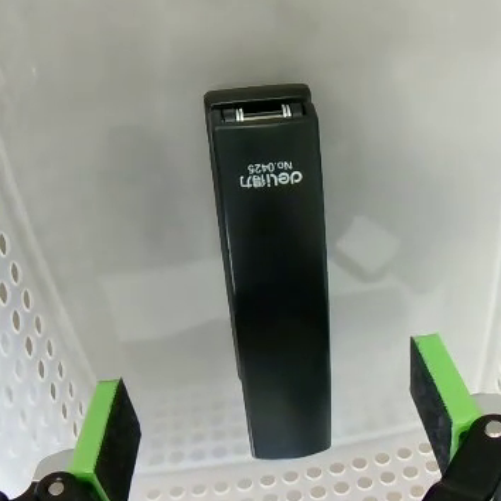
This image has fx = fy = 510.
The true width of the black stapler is 1 in.
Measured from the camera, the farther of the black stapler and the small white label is the small white label.
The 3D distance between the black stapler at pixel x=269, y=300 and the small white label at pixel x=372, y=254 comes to 3 in.
